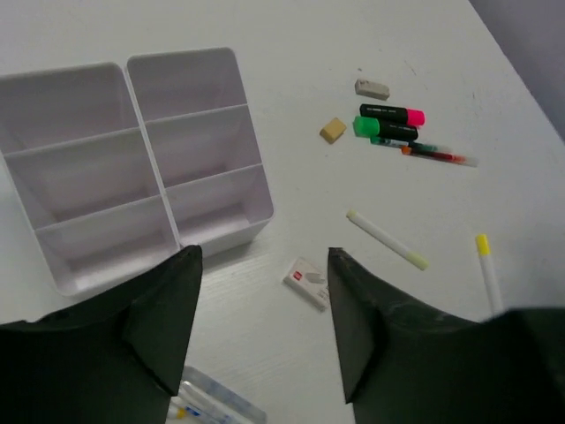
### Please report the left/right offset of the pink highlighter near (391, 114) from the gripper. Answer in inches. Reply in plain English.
The left/right gap between the gripper fingers and the pink highlighter near (391, 114) measures 6.8 in right.

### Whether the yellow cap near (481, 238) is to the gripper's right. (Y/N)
Y

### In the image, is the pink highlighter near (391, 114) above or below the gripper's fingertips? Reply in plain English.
The pink highlighter near (391, 114) appears above the gripper's fingertips in the image.

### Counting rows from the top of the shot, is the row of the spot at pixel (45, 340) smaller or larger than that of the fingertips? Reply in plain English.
The row number is larger for the spot at pixel (45, 340).

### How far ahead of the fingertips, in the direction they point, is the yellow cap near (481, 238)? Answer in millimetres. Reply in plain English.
The axial distance from the jaws to the yellow cap near (481, 238) is 203 mm.

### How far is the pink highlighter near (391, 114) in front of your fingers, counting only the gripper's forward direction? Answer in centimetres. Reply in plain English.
The along-axis distance from the fingertips to the pink highlighter near (391, 114) works out to 35.9 cm.

